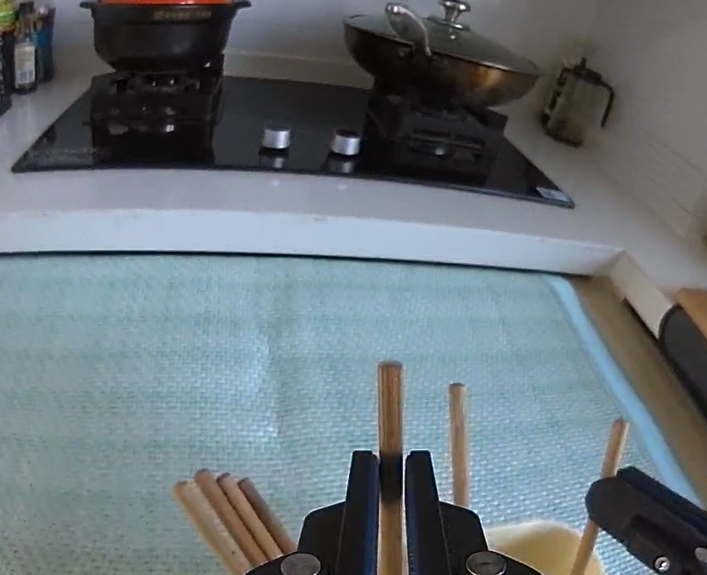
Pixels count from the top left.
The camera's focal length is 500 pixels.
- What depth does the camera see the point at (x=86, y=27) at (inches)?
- Approximately 31.4 inches
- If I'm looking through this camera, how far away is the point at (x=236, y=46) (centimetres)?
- Approximately 90.6 centimetres
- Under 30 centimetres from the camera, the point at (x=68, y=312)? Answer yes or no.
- No
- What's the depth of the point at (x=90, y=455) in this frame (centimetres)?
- Approximately 31.2 centimetres
